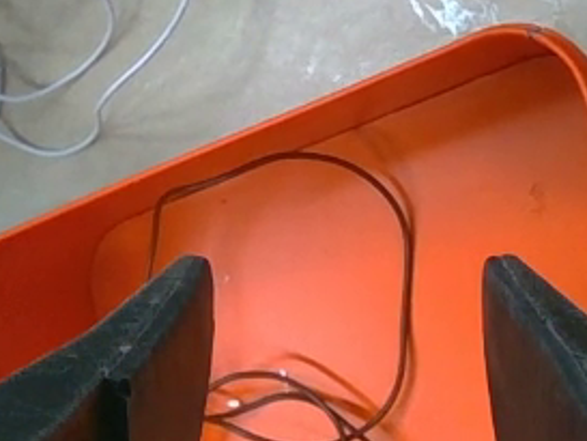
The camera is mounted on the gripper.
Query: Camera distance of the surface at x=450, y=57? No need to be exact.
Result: 21 cm.
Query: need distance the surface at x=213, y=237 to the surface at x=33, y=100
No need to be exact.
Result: 9 cm.
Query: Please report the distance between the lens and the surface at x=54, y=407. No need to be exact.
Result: 9 cm.
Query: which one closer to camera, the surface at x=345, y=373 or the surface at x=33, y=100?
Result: The surface at x=345, y=373.
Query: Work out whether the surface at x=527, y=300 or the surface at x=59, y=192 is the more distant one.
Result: The surface at x=59, y=192.
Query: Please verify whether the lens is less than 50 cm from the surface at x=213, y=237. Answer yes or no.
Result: Yes.
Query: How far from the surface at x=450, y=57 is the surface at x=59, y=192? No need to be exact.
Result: 17 cm.
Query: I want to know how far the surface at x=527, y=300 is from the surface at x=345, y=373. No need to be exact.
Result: 17 cm.
